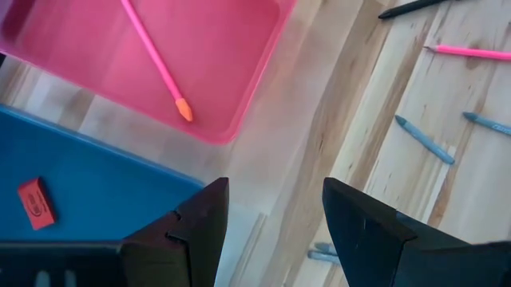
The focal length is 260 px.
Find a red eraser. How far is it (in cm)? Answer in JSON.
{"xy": [36, 202], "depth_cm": 25.7}
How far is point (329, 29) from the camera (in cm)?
29.4
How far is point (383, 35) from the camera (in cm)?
29.9
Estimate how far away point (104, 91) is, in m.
0.271
